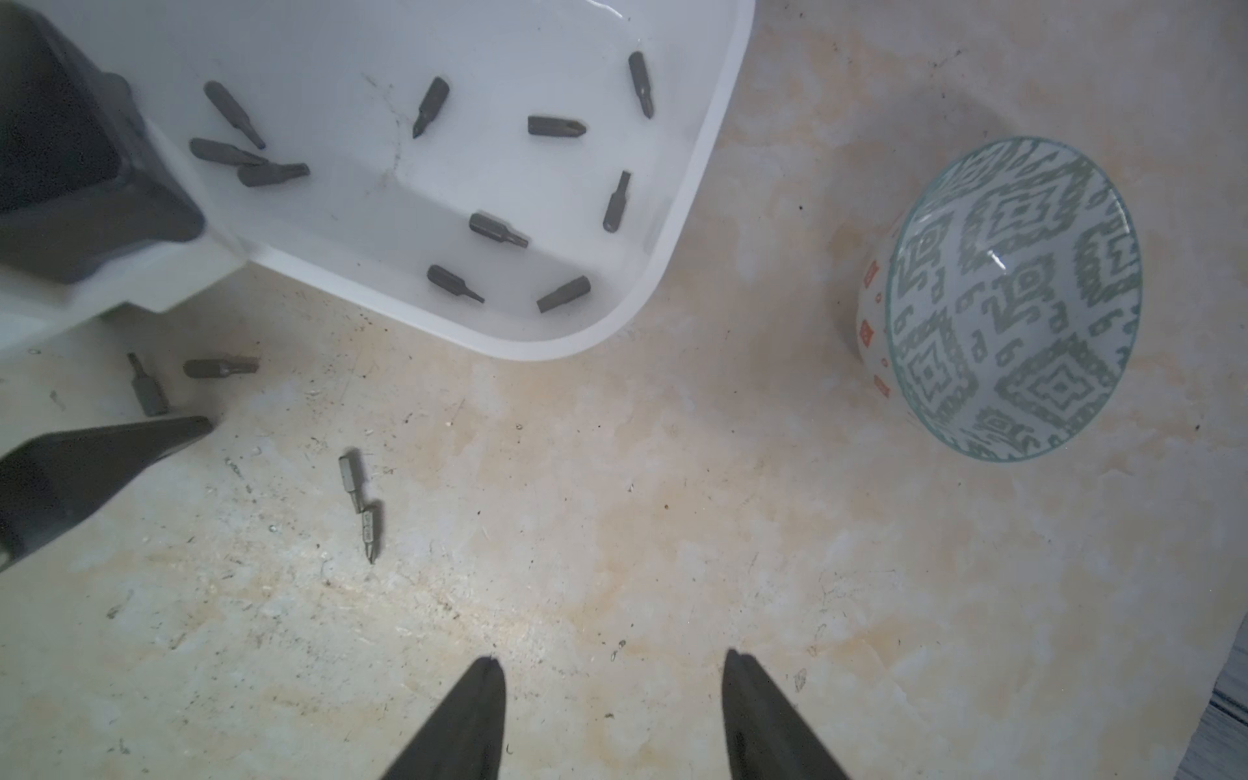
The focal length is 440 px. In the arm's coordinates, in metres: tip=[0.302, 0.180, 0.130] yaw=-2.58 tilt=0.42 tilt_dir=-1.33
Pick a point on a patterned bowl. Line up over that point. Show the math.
Patterned bowl: at (1003, 285)
Going straight down, the gripper lands at: (584, 502)
Gap right in the image ≈ 0.205 m
Gap up in the image ≈ 0.100 m
Image right, in the arm's axes = (cos(yaw), sin(yaw)) = (cos(-2.58), sin(-2.58)) = (-0.846, -0.533)
Image up, in the arm's axes = (-sin(yaw), cos(yaw)) = (0.533, -0.846)
Move = gap right × image right + gap up × image up = 0.205 × (-0.846, -0.533) + 0.100 × (0.533, -0.846) = (-0.120, -0.194) m
Goal = tip + move = (0.302, 0.180) + (-0.120, -0.194) = (0.182, -0.014) m
Distance to move = √((-0.120)² + (-0.194)²) = 0.228 m
Lined up before the move (within 0.02 m)? 0.228 ≥ 0.02, so no
